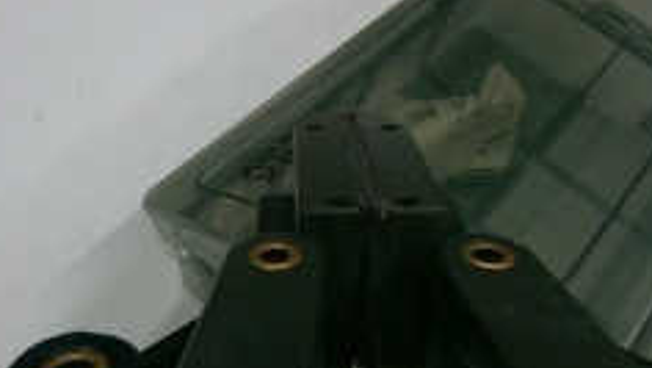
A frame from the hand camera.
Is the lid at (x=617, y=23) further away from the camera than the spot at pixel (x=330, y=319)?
Yes.
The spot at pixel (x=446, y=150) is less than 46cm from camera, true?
Yes.
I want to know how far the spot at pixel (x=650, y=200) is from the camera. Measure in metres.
0.259m.
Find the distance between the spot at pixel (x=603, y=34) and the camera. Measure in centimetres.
26.0cm.
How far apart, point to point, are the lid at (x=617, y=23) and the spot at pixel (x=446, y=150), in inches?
4.0in.
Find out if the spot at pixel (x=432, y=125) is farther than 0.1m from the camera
Yes.
